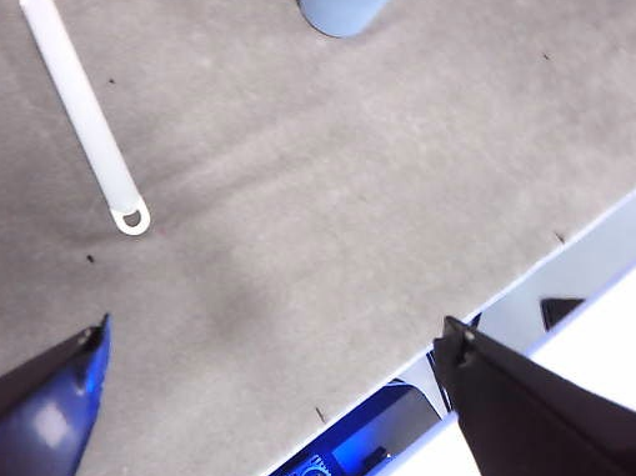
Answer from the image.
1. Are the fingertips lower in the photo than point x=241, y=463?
no
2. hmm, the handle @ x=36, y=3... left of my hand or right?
left
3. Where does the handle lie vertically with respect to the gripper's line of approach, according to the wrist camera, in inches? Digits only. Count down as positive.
-3.0
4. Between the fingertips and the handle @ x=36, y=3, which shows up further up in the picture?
the handle @ x=36, y=3
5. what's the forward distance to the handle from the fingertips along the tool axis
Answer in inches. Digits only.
10.3
